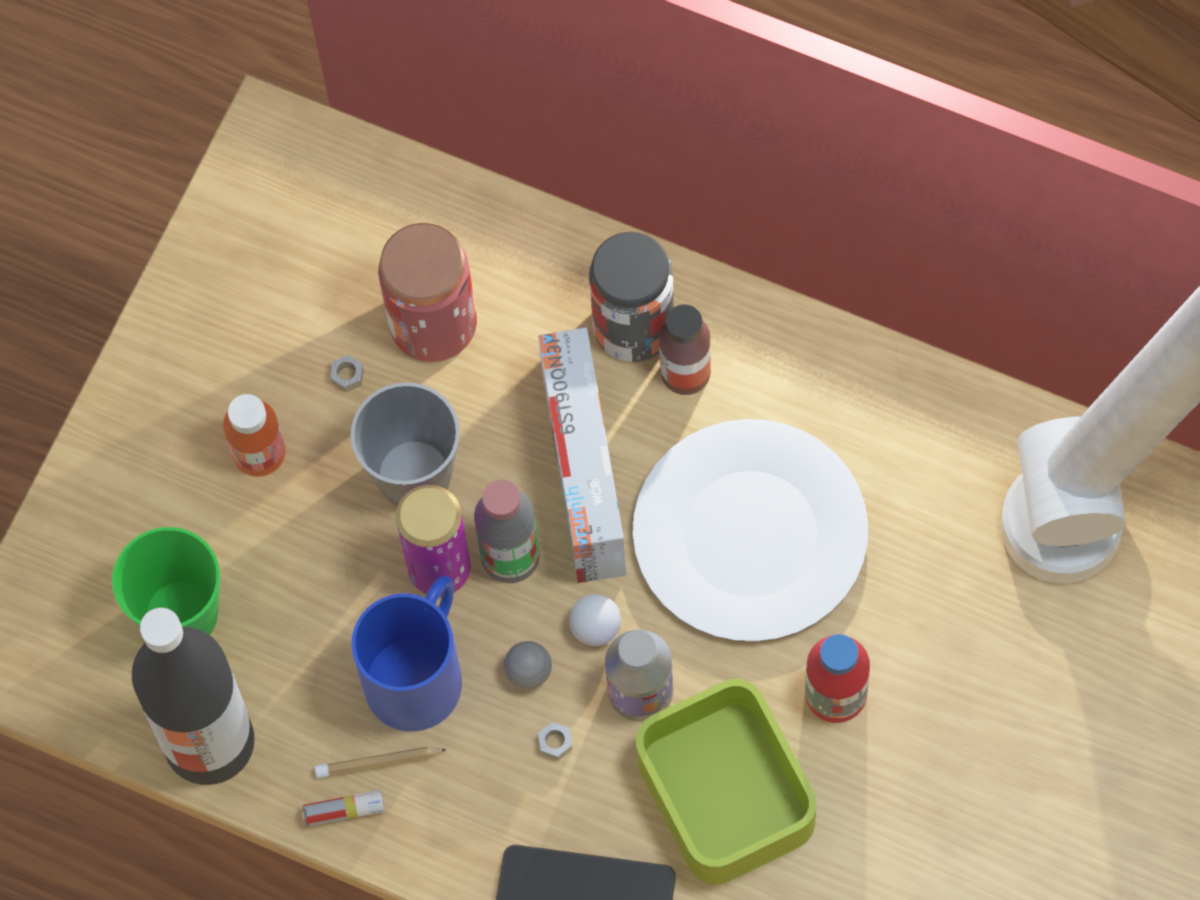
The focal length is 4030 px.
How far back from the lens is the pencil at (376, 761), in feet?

Looks like 10.8ft.

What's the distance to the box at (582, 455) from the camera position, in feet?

10.8ft, roughly.

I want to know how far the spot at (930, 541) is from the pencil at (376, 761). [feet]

About 1.6ft.

